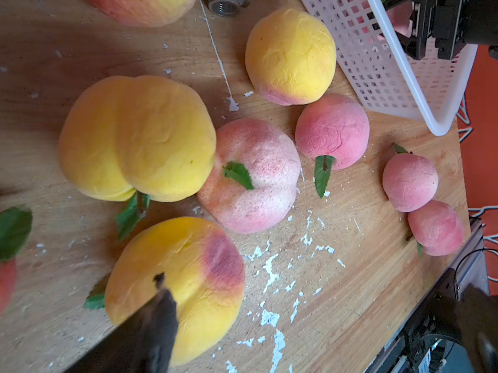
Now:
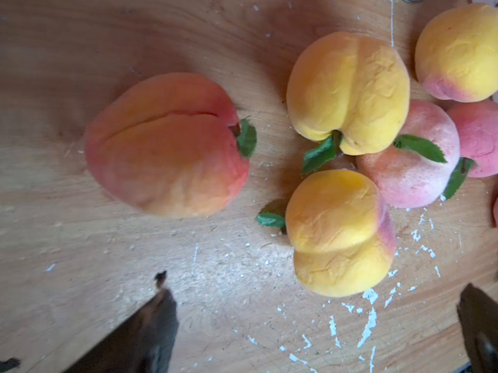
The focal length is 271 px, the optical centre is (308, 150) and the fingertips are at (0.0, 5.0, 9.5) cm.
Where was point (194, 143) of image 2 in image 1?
out of view
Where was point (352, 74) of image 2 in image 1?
[114, 129]
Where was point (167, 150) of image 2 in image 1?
out of view
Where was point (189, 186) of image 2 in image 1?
out of view
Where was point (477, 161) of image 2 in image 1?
[333, 155]
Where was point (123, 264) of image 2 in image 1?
out of view
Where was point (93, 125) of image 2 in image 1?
out of view
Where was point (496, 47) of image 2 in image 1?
[304, 50]
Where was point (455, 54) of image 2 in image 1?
[270, 63]
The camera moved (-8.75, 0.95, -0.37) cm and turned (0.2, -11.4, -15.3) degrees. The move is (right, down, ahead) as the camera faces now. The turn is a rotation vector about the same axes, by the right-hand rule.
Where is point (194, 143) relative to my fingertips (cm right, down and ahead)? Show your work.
Match in image 1: out of view, so can't triangulate
Estimated depth ≈ 11.8 cm
Right of the camera = (x - centre x) * depth / focal length = (194 - 308) * 11.8 / 271 = -5.0 cm
Down from the camera = (y - centre y) * depth / focal length = (143 - 150) * 11.8 / 271 = -0.3 cm
From the fingertips = (right, down, depth) - fingertips = (-5.0, -0.3, 11.8) - (0.0, 5.0, 9.5) = (-5.0, -5.3, 2.3) cm
Would closing now pinch that exact spot? no
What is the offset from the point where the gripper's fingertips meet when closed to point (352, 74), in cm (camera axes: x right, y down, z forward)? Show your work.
Match in image 1: (114, 129)
Lens distortion: small
Corrected for the turn = (114, 129) rotated by (-0.2, 11.4, 15.3) degrees = (196, 94)
Disparity in x = 196 - 352 = -156 px
Pixels from centre = 196 - 308 = -112 px
Depth = (focal length * move right - pixels from centre * move ahead) / disparity = (271 * (-8.75) - (-112) * (-0.37)) / (-156) = (-2371.25 - 41.44) / (-156) = -2412.69 / (-156) = 15.5 cm
Right of the camera ≈ 2.5 cm
Down from the camera ≈ -4.0 cm
From the fingertips = (right, down, depth) - fingertips = (2.5, -4.0, 15.5) - (0.0, 5.0, 9.5) = (2.5, -9.0, 6.0) cm
Would closing now pinch that exact spot? no
